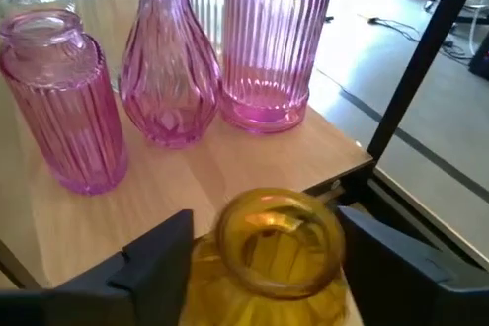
Measured from the fingertips, the amber vase seen at x=261, y=277 is 22mm away.
